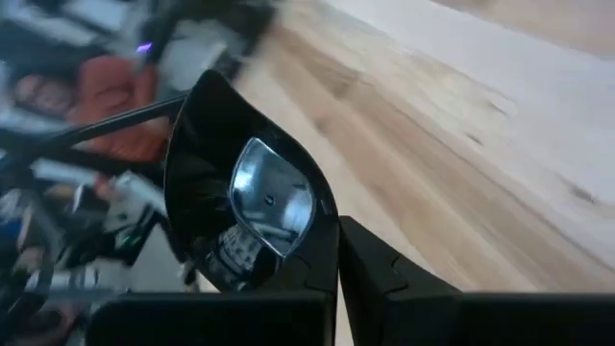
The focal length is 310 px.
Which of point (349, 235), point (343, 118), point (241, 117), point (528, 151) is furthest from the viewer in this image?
point (343, 118)

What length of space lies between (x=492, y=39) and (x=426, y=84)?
0.188ft

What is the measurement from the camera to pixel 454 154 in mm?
243

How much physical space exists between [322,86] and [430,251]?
226mm

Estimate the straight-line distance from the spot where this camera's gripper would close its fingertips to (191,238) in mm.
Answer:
67

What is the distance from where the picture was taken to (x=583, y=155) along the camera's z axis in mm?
186

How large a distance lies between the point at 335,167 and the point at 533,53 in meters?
0.187

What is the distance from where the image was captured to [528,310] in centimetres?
3.5

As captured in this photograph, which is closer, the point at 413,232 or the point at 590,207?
the point at 590,207

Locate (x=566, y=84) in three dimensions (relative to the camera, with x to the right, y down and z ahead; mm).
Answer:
(167, -58, 199)

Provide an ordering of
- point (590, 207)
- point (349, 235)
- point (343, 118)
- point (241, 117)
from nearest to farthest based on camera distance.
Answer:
1. point (349, 235)
2. point (241, 117)
3. point (590, 207)
4. point (343, 118)

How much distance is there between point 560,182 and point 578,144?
0.025m

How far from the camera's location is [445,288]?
5.9 centimetres

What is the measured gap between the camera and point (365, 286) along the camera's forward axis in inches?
2.75

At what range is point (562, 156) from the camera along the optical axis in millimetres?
193

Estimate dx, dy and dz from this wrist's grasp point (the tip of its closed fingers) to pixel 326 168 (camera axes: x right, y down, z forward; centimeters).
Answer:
(0.9, -2.5, 22.9)

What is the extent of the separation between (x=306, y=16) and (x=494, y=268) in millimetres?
380

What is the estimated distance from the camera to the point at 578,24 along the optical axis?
20.2 centimetres

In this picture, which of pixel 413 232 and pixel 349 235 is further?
pixel 413 232

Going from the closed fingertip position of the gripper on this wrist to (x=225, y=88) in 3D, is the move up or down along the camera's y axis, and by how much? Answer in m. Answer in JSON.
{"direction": "up", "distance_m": 0.052}

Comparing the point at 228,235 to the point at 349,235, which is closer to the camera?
the point at 349,235

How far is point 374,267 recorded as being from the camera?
0.225 ft

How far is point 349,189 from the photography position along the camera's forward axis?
30.9 cm

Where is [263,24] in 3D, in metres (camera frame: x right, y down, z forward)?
(-0.073, -0.248, 0.514)

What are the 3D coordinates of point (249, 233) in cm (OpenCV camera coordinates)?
(-2.5, 2.5, 13.2)

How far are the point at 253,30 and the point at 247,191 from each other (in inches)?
18.98

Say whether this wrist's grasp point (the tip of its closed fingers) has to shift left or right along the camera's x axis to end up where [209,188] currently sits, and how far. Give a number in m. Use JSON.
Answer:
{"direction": "left", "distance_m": 0.052}
